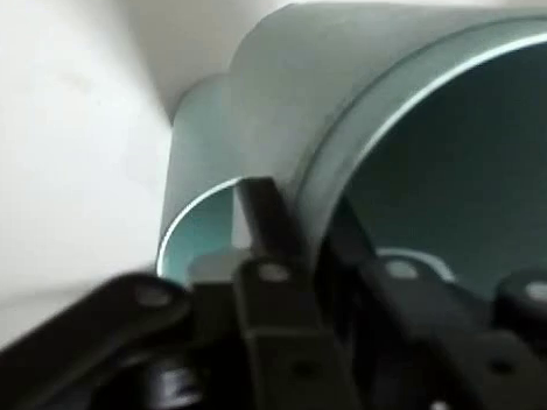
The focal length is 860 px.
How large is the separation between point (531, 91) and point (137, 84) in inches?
9.83

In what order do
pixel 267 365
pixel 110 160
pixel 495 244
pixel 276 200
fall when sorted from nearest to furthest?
pixel 267 365, pixel 276 200, pixel 495 244, pixel 110 160

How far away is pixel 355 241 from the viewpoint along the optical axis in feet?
0.48

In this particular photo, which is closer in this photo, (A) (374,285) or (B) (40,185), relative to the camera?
(A) (374,285)

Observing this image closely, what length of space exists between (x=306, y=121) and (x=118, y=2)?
0.849ft

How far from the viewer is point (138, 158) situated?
0.46m

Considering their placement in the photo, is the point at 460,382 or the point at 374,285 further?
the point at 374,285

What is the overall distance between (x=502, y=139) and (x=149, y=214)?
0.901ft

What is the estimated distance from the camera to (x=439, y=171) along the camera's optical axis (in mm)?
253

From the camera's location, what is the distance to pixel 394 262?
0.14 meters

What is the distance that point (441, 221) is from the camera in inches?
9.69

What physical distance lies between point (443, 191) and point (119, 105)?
9.05 inches

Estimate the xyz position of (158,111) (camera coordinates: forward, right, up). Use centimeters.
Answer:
(44.1, -6.0, 4.9)

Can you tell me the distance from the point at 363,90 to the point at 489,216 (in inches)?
3.28

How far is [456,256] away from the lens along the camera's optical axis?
0.778 ft

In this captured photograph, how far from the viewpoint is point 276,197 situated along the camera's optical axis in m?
0.16

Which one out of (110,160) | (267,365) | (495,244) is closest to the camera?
(267,365)

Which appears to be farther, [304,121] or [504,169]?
[504,169]

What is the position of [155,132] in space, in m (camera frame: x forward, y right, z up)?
(0.448, -0.062, 0.038)

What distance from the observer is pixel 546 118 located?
21.8 centimetres

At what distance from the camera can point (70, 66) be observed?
41.9 centimetres

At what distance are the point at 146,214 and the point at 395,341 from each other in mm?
367

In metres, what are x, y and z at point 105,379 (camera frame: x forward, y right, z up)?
(0.106, -0.021, -0.022)
